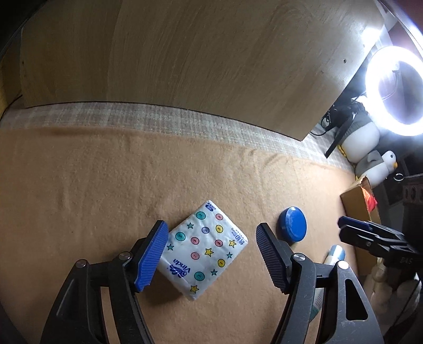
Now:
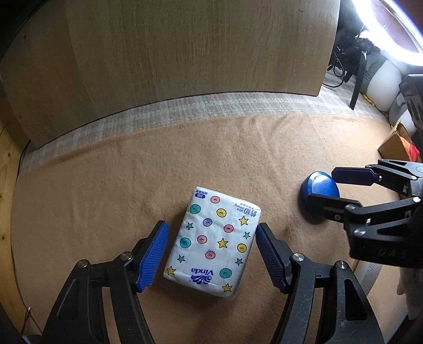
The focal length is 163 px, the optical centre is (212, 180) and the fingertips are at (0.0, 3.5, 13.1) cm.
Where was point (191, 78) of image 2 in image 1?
[211, 97]
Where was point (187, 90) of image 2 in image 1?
[202, 106]
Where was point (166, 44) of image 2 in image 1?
[207, 57]
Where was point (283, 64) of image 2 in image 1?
[287, 110]
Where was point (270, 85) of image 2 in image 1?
[269, 123]
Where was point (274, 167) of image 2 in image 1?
[262, 197]
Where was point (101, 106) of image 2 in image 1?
[114, 89]
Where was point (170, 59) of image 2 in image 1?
[202, 72]
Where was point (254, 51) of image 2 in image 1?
[271, 93]
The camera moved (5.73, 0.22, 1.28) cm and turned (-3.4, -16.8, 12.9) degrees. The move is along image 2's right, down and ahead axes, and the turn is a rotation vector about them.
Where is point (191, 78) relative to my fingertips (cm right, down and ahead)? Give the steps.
Same point in image 1: (211, 97)
Lens distortion: noticeable, but triangulation still works here
Corrected for the turn = (211, 97) rotated by (3.4, 16.8, -12.9) degrees = (239, 79)
Parallax in x = 239 − 191 = 48 px
Pixels from centre = 239 − 212 = 27 px
Depth = (focal length × move right − pixels from centre × move ahead) / parallax = (163 × 5.73 − 27 × 1.28) / 48 = (933.99 − 34.56) / 48 = 899.43 / 48 = 18.7 cm
Right of the camera ≈ -2.8 cm
Down from the camera ≈ -13.7 cm
From the fingertips = (right, down, depth) − fingertips = (-2.8, -13.7, 18.7) − (0.0, 3.5, 13.1) = (-2.8, -17.2, 5.6) cm
Would closing now pinch that exact spot? no
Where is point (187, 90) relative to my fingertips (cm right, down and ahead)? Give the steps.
Same point in image 1: (202, 106)
Lens distortion: noticeable, but triangulation still works here
Corrected for the turn = (202, 106) rotated by (3.4, 16.8, -12.9) degrees = (232, 92)
Parallax in x = 232 − 187 = 45 px
Pixels from centre = 232 − 212 = 20 px
Depth = (focal length × move right − pixels from centre × move ahead) / parallax = (163 × 5.73 − 20 × 1.28) / 45 = (933.99 − 25.6) / 45 = 908.39 / 45 = 20.2 cm
Right of the camera ≈ -3.6 cm
Down from the camera ≈ -12.6 cm
From the fingertips = (right, down, depth) − fingertips = (-3.6, -12.6, 20.2) − (0.0, 3.5, 13.1) = (-3.6, -16.1, 7.1) cm
Would closing now pinch that exact spot? no
